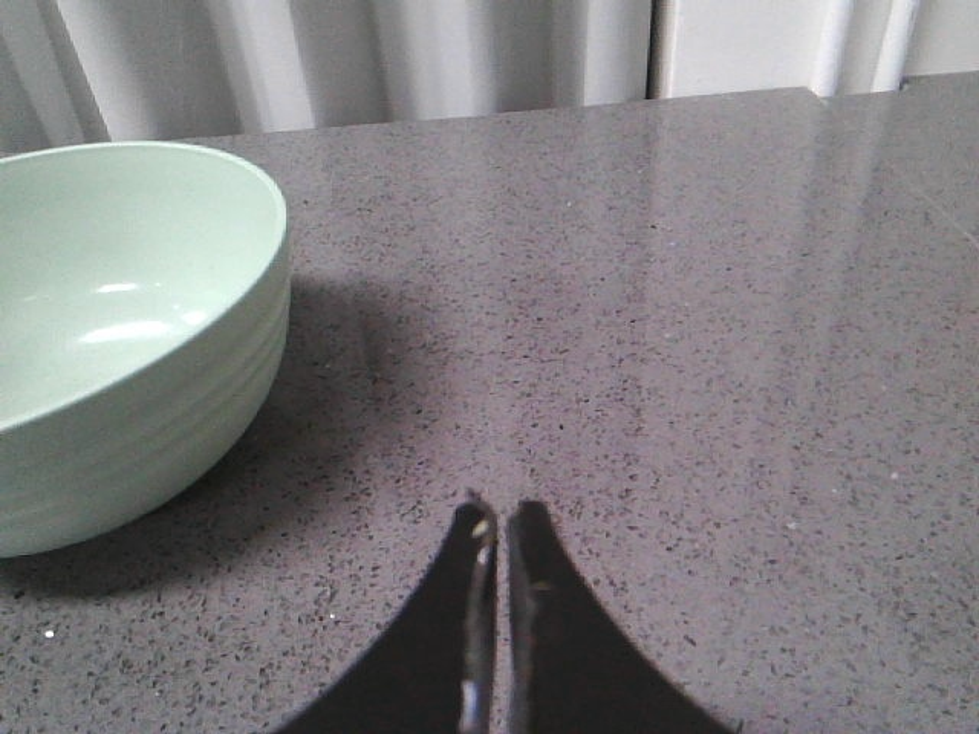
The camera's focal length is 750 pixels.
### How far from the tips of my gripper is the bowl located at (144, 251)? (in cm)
30

